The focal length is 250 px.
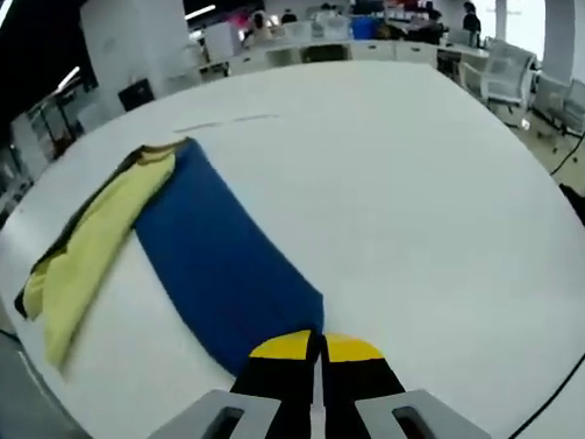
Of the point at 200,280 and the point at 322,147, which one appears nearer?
the point at 200,280

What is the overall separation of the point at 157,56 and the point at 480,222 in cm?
330.1

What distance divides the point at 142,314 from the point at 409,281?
0.241 meters

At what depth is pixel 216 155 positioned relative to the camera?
38.2 centimetres

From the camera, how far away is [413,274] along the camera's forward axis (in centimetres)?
17.4

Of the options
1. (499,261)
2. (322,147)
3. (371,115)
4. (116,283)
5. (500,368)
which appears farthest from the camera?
(371,115)

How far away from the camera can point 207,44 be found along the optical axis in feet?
6.408

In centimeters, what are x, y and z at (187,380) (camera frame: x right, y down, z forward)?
(-8.2, 11.8, 14.5)

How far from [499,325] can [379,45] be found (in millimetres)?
2317

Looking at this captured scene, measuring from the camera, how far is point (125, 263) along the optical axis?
0.806 feet

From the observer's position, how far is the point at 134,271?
233 mm

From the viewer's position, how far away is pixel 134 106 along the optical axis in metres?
2.040

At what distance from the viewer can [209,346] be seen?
0.524 feet

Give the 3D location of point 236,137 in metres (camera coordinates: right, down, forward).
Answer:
(-0.102, -0.145, 0.419)

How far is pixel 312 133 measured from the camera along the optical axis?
1.236 ft

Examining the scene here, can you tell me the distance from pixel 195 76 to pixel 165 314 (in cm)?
349.9

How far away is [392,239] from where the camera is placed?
0.203 metres

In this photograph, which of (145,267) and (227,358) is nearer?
(227,358)

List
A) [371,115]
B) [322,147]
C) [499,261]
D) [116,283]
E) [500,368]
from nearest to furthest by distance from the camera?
[500,368] < [499,261] < [116,283] < [322,147] < [371,115]

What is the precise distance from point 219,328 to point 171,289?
0.247 ft

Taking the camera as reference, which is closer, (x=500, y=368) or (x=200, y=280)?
(x=500, y=368)

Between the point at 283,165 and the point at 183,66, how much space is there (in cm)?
276.4

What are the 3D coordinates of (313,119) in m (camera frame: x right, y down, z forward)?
(0.035, -0.180, 0.417)
